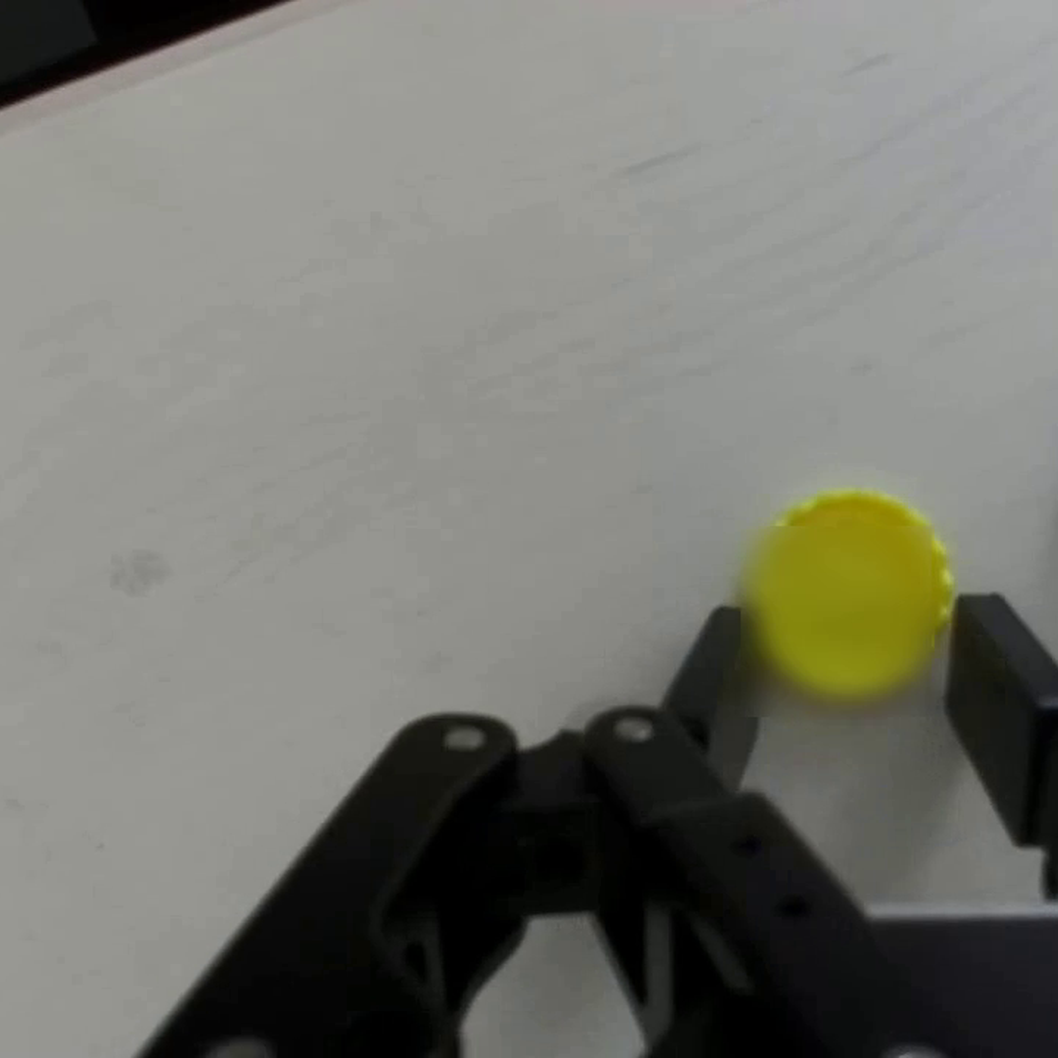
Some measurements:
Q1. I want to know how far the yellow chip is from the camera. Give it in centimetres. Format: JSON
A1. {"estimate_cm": 16.4}

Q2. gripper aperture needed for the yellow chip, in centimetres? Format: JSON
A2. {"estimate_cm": 3.1}

